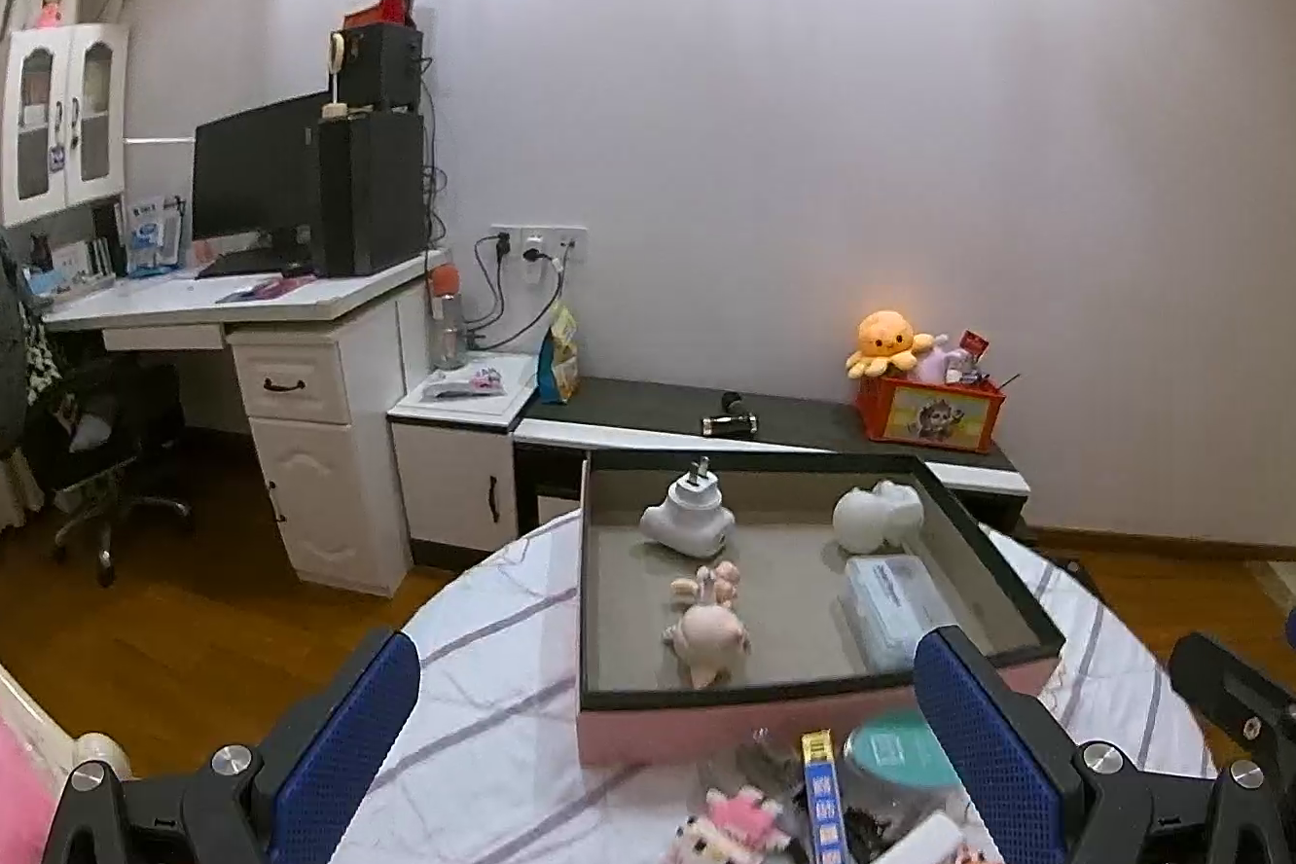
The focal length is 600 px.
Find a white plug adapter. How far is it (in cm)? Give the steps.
Pixel: (688, 515)
Endpoints: (668, 490), (723, 546)
Size in the image = √((723 - 668)² + (546 - 490)²) = 78 px
Real size ≈ 5.7 cm
Depth = focal length · real size / size in the image = 600 · 5.7 / 78 = 43.8 cm
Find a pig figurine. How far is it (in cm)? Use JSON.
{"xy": [709, 626], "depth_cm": 32.1}
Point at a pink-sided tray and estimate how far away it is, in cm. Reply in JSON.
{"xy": [675, 723], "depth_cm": 26.6}
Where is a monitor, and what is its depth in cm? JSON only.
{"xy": [256, 188], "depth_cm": 121.9}
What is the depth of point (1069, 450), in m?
1.524
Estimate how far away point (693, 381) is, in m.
1.558
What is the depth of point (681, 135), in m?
1.273
